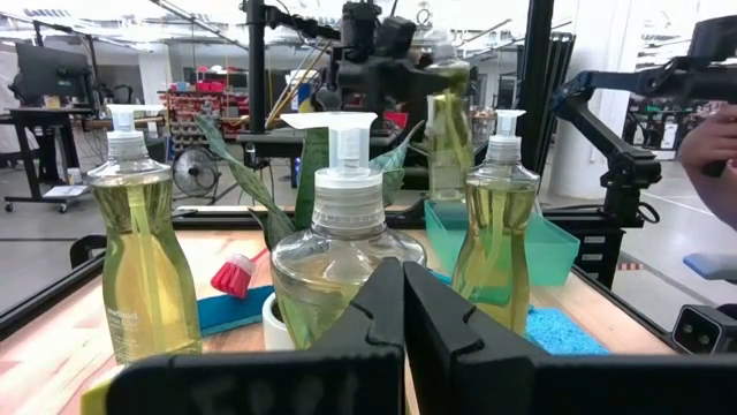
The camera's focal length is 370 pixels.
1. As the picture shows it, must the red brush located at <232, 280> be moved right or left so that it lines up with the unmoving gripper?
right
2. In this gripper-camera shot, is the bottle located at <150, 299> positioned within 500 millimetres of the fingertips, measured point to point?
yes
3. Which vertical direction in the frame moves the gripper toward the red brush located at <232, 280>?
down
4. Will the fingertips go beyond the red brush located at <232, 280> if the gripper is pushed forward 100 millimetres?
no
